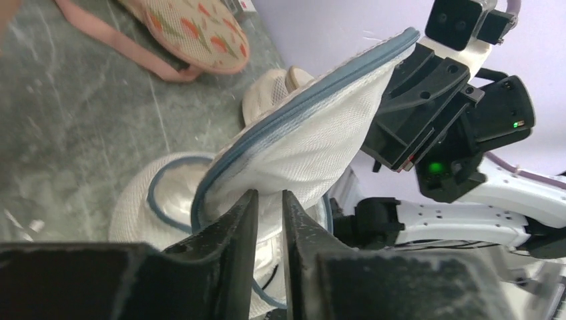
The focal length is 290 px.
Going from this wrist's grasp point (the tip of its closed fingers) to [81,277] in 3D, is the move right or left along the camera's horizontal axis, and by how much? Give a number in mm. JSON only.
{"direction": "left", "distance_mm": 16}

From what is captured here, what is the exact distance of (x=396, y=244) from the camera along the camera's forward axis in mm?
506

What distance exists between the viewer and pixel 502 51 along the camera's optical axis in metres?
0.57

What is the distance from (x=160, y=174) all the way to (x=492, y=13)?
33.2 cm

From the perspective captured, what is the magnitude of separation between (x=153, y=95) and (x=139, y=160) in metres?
0.09

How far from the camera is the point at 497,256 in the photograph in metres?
0.68

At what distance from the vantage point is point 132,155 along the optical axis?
31.2cm

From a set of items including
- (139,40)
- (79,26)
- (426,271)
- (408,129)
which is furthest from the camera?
(139,40)

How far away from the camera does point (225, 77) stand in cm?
49.1

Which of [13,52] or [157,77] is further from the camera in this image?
[157,77]

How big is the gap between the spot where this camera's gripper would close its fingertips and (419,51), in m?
0.19

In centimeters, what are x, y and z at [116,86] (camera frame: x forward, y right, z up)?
(32.2, -18.7, 8.5)

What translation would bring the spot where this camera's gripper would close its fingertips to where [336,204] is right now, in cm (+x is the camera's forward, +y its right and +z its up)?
(51.3, 13.1, -8.0)

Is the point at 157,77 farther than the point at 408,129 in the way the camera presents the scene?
Yes

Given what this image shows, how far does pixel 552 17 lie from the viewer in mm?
527

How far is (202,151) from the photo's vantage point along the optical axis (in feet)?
1.27

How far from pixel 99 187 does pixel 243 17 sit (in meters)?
0.45

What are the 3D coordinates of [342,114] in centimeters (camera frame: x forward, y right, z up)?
(13.3, 2.8, 2.2)

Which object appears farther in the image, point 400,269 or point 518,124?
point 518,124

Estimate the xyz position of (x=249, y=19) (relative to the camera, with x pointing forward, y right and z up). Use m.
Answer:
(0.626, -0.072, 0.311)

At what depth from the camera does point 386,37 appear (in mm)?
644

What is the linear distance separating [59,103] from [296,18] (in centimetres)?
57.5

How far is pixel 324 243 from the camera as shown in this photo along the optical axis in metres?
0.08

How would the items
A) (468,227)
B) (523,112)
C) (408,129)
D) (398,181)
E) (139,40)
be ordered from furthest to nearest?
(398,181), (468,227), (139,40), (523,112), (408,129)

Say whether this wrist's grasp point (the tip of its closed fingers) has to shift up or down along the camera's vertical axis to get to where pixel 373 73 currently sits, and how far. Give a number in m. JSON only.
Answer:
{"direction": "up", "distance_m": 0.055}

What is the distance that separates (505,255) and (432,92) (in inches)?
25.77

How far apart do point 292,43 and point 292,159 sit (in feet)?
2.17
